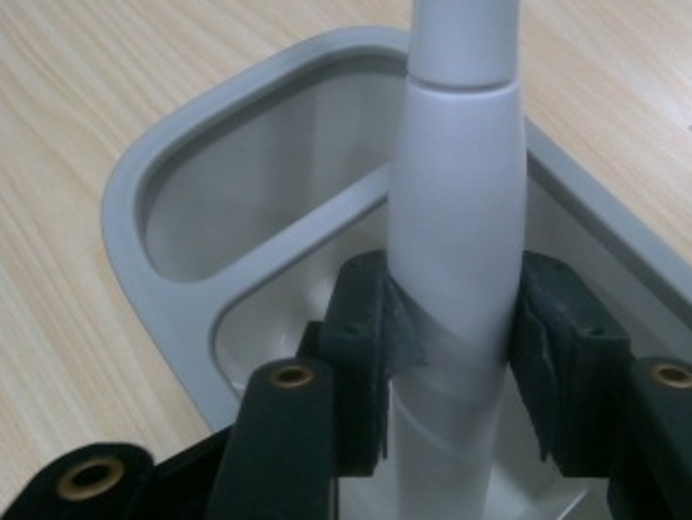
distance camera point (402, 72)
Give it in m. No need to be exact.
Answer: 0.11 meters.
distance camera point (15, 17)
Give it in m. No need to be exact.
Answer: 0.27 meters.
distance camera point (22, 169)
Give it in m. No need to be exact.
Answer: 0.24 meters.
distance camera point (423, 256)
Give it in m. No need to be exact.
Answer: 0.08 meters.
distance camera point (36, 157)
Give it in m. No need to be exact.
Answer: 0.24 meters.
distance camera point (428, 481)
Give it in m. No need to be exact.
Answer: 0.10 meters.
